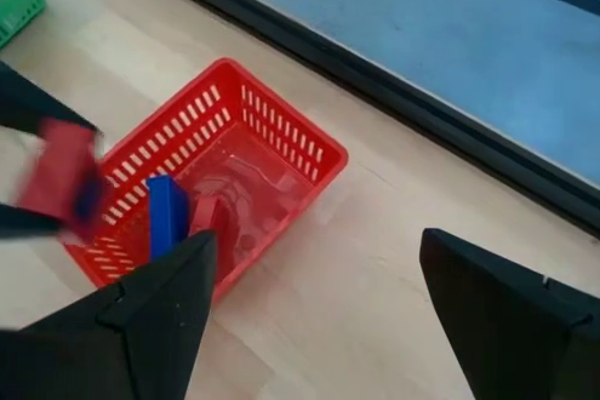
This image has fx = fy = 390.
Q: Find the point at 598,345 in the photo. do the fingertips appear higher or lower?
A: higher
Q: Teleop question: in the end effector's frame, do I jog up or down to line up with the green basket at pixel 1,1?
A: up
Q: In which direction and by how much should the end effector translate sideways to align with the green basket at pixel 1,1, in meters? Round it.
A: left by 0.25 m
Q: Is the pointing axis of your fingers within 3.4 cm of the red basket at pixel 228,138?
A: no
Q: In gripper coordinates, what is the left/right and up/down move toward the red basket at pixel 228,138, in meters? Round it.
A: left by 0.06 m, then down by 0.02 m
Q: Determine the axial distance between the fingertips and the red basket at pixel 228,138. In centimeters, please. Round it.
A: 19 cm
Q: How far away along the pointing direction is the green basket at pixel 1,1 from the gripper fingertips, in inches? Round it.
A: 10 in
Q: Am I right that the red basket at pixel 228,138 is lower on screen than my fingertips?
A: no
